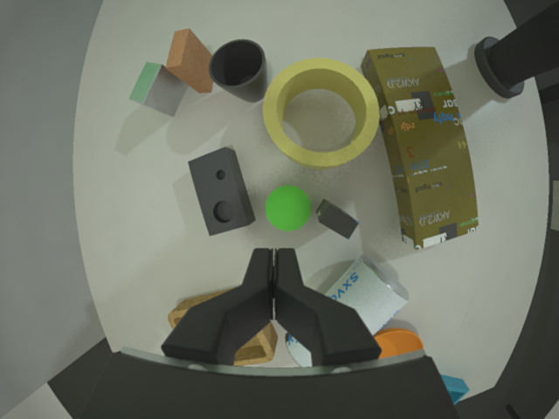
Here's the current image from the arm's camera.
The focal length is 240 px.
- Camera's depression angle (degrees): 80°
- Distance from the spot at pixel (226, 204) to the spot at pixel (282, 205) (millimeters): 63 mm
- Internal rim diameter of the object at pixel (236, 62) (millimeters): 45 mm
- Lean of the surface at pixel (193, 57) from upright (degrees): 0°
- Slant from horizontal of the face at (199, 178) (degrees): 0°
